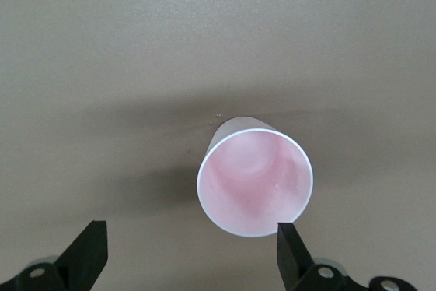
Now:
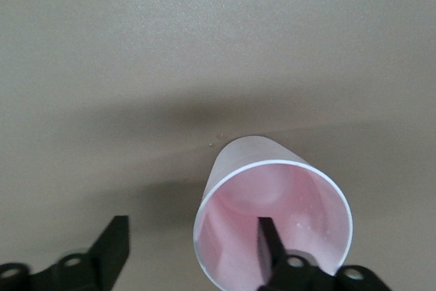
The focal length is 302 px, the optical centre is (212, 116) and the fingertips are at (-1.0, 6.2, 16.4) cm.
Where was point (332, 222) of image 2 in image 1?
[300, 180]
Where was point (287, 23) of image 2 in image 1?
[275, 28]
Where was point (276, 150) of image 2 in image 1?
[261, 125]
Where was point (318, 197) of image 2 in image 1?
[292, 161]
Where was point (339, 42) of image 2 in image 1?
[316, 44]
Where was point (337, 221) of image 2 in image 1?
[303, 178]
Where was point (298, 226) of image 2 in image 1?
[276, 186]
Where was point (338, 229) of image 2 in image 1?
[303, 184]
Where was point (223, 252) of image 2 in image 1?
[218, 202]
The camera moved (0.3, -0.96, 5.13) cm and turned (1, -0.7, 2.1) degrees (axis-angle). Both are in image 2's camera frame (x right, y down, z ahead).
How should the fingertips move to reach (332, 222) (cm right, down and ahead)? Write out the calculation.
In image 1: (300, 180)
Lens distortion: small
With the camera's turn undone = (300, 180) rotated by (-1, 0.7, -2.1) degrees = (307, 182)
Shift in y = 182 - 222 = -40 px
Pixels from centre = 182 - 116 = 66 px
Depth = (focal length · move down - pixels from centre · move ahead) / shift = (302 · (-0.96) - 66 · 5.13) / (-40) = (-289.92 - 338.58) / (-40) = -628.5 / (-40) = 15.7 cm
Right of the camera = (x - centre x) · depth / focal length = (332 - 212) · 15.7 / 302 = 6.2 cm
Down from the camera = (y - centre y) · depth / focal length = (222 - 116) · 15.7 / 302 = 5.5 cm
Offset = (right, down, depth) - fingertips = (6.2, 5.5, 15.7) - (-1.0, 6.2, 16.4) = (7.2, -0.7, -0.7) cm
Would the fingertips close on that exact spot? no
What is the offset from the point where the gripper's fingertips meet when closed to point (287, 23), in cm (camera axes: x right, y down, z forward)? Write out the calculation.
In image 1: (275, 28)
Lens distortion: small
With the camera's turn undone = (275, 28) rotated by (-1, 0.7, -2.1) degrees = (275, 31)
Shift in x = 275 - 287 = -12 px
Pixels from centre = 275 - 212 = 63 px
Depth = (focal length · move right - pixels from centre · move ahead) / shift = (302 · 0.3 - 63 · 5.13) / (-12) = (90.6 - 323.19) / (-12) = -232.59 / (-12) = 19.4 cm
Right of the camera = (x - centre x) · depth / focal length = (287 - 212) · 19.4 / 302 = 4.8 cm
Down from the camera = (y - centre y) · depth / focal length = (23 - 116) · 19.4 / 302 = -6.0 cm
Offset = (right, down, depth) - fingertips = (4.8, -6.0, 19.4) - (-1.0, 6.2, 16.4) = (5.8, -12.2, 3.0) cm
Would the fingertips close on that exact spot? no
